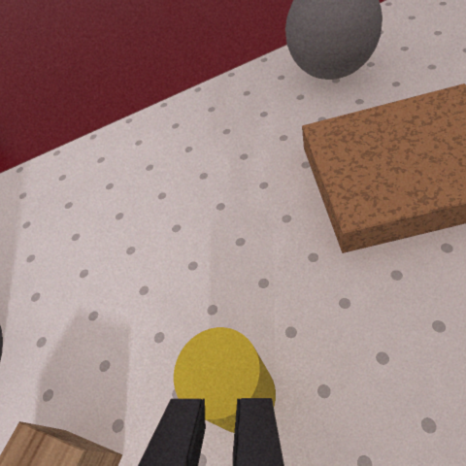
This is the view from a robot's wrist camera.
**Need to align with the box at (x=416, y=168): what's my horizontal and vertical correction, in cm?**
9.7 to the right and 7.4 up

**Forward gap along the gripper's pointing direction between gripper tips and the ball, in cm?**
15.4

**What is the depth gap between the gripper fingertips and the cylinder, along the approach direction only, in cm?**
2.8

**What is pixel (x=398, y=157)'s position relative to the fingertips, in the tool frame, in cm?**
8.9 to the right, 8.0 up and 11.2 forward

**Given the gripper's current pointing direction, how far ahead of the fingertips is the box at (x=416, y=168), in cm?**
10.5

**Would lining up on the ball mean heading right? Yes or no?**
yes

